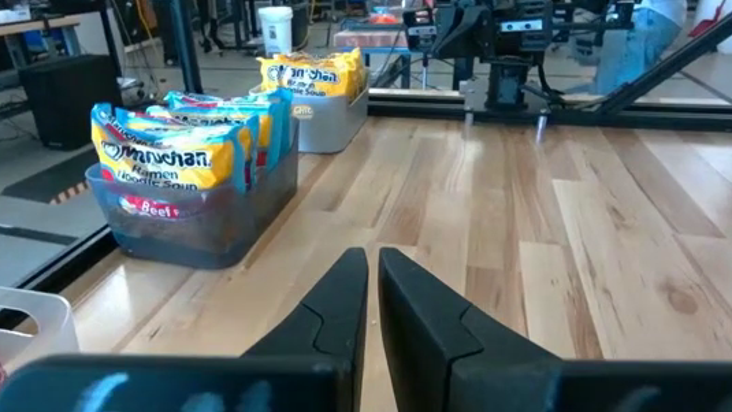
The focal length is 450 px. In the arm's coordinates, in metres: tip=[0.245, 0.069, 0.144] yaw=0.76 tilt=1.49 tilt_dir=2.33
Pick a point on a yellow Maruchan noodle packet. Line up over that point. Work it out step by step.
Yellow Maruchan noodle packet: pixel (163, 153)
Spot straight below the gripper: below the image
Gap right in the image: about -0.148 m
Gap up in the image: about 0.237 m
Image right, in the arm's axes = (cos(yaw), sin(yaw)) = (cos(0.76), sin(0.76)) = (0.725, 0.689)
Image up, in the arm's axes = (-sin(yaw), cos(yaw)) = (-0.689, 0.725)
Move = gap right * image right + gap up * image up = -0.148 * (0.725, 0.689) + 0.237 * (-0.689, 0.725) = (-0.271, 0.070) m
Goal = tip + move = (0.245, 0.069) + (-0.271, 0.070) = (-0.026, 0.139) m
Distance to move = sqrt((-0.271)^2 + 0.070^2) = 0.280 m
Lined up before the move (within 0.02 m)? 0.280 >= 0.02, so no
